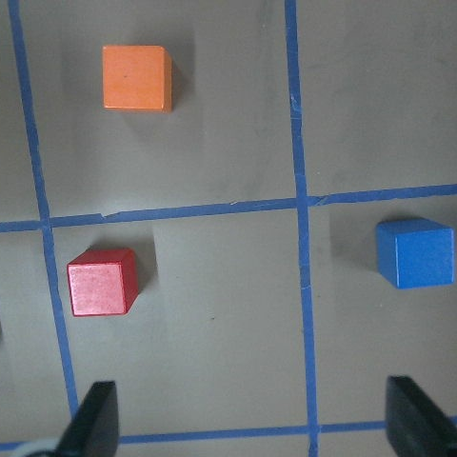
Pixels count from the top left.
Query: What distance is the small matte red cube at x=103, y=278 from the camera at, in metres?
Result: 0.382
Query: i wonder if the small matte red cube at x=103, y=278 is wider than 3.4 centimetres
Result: yes
